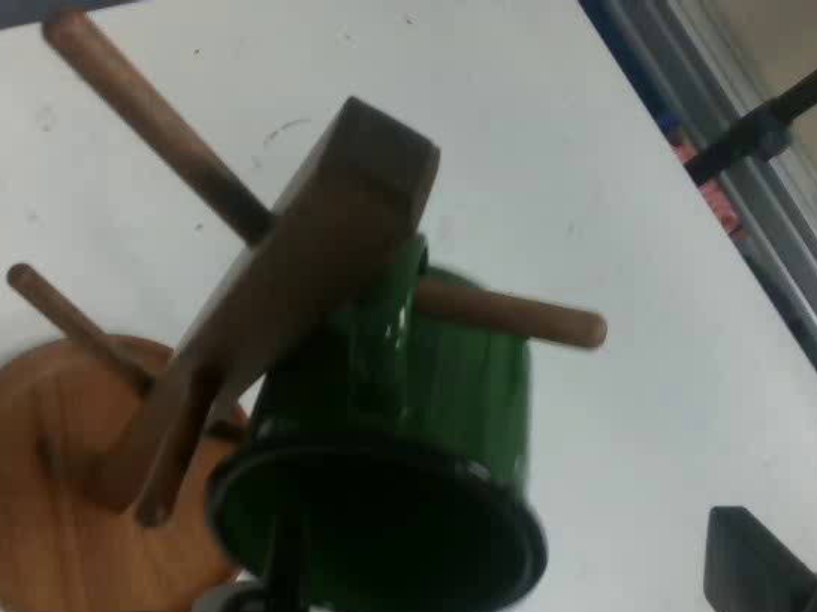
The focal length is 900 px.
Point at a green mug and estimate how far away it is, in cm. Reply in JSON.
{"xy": [386, 440], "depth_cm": 21.4}
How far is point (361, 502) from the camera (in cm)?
28.3
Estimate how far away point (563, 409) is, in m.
0.584
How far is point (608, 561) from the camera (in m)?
0.561
